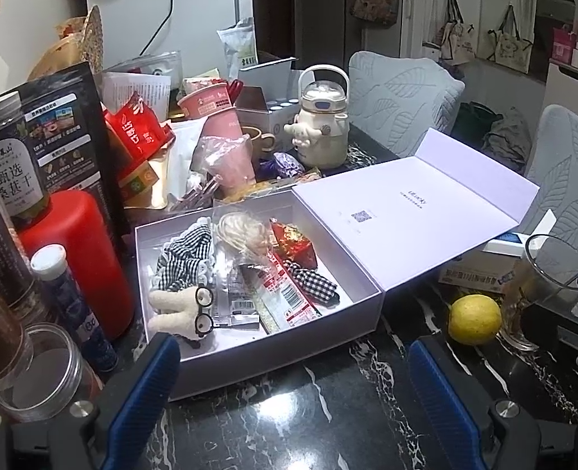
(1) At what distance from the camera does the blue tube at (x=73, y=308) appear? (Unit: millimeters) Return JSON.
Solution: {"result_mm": 252}
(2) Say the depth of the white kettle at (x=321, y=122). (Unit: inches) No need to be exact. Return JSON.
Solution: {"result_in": 23}
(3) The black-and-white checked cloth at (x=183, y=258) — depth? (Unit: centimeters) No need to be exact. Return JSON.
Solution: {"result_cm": 35}
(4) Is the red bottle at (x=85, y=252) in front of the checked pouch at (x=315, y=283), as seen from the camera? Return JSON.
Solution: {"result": true}
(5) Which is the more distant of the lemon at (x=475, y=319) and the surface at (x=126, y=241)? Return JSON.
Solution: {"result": "surface at (x=126, y=241)"}
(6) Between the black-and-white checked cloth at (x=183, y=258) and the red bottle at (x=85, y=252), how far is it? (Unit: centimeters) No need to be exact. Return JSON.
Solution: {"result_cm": 11}
